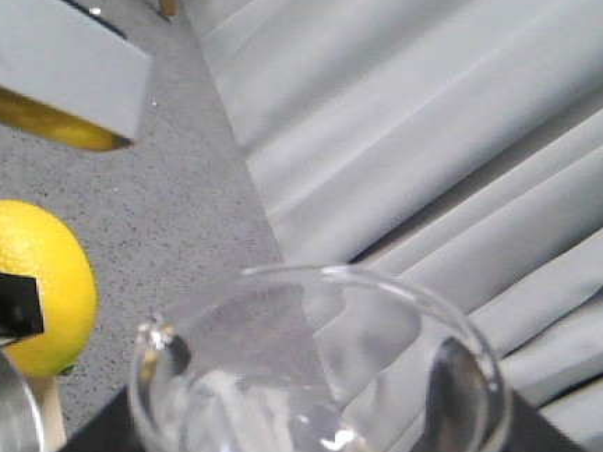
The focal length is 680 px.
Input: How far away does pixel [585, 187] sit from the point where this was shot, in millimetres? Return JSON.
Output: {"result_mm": 548}
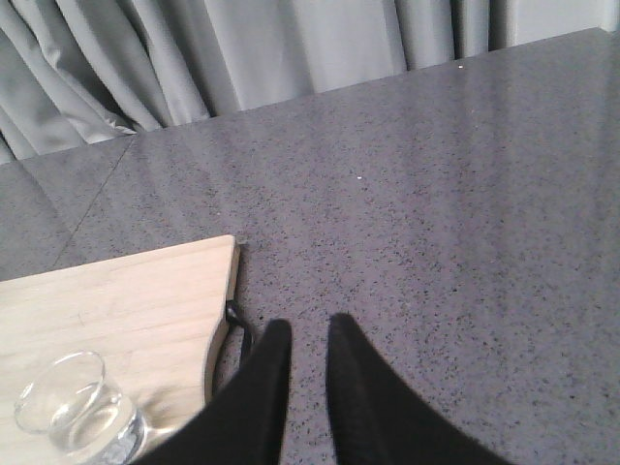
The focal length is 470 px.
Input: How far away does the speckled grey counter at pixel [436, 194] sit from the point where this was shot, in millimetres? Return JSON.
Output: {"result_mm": 439}
